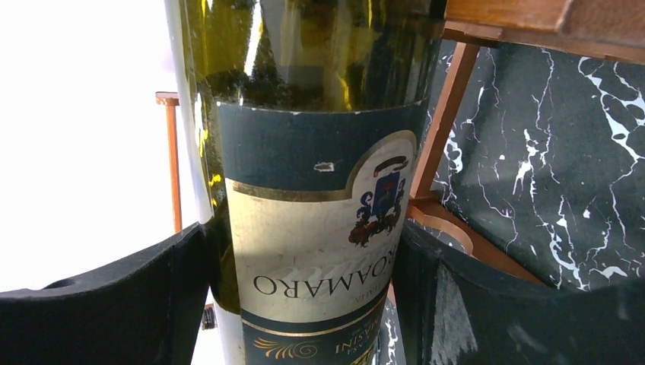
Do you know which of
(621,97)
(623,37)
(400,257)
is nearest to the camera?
(623,37)

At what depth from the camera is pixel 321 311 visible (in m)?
0.103

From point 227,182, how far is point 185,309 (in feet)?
0.159

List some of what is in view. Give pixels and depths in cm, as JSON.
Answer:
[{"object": "bottle", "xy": [312, 213], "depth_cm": 8.5}, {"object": "rack rail", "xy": [525, 19], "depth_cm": 5.7}]

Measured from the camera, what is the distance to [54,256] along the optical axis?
2.259 ft

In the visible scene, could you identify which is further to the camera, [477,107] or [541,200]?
[477,107]

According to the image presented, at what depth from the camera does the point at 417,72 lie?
0.078m

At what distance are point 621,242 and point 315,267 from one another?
0.934ft

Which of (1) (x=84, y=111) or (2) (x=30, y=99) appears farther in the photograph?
(1) (x=84, y=111)

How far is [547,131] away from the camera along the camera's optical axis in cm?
29.6

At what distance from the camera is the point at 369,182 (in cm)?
8.5

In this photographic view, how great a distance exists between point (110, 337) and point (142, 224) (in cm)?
79.6

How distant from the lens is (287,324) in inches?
4.09

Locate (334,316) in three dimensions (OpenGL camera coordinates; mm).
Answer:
(4, -42, -106)

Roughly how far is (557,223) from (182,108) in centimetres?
32.8

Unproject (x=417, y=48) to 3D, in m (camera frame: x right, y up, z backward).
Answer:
(0.022, 0.031, -0.075)

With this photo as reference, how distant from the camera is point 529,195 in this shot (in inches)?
12.41

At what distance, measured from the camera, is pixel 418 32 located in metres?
0.073
